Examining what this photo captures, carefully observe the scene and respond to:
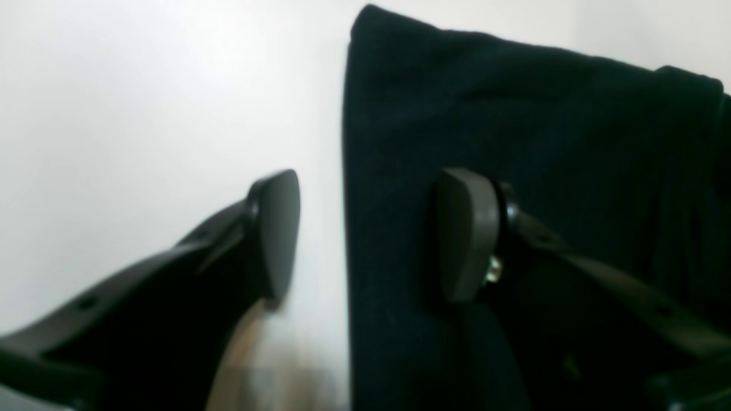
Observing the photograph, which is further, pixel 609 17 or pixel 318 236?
pixel 609 17

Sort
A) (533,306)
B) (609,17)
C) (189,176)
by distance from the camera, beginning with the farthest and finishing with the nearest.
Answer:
(609,17) > (189,176) > (533,306)

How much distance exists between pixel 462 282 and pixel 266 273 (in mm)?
56

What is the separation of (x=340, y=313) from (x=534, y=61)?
140 mm

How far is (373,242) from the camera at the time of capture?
0.11 m

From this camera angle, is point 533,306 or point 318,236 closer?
point 533,306

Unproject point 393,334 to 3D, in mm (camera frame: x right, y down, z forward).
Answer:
(8, 45, 112)

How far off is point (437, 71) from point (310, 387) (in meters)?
0.14

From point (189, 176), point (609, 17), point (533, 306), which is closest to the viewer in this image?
point (533, 306)

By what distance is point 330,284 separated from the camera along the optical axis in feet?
0.40

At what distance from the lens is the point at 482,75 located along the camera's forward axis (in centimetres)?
13.2

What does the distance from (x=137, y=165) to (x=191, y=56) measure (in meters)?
0.04

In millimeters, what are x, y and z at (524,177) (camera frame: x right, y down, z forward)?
(68, -14, 138)

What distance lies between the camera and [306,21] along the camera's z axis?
0.403 ft

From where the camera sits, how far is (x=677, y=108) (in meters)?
0.16

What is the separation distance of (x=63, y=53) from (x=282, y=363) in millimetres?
131

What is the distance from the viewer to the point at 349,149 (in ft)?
0.38

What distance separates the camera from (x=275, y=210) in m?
0.09

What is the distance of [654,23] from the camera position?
0.633 feet

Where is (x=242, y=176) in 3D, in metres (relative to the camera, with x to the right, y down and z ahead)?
(-0.048, -0.012, 0.115)

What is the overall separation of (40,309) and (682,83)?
29.9cm

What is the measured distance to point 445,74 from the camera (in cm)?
12.7
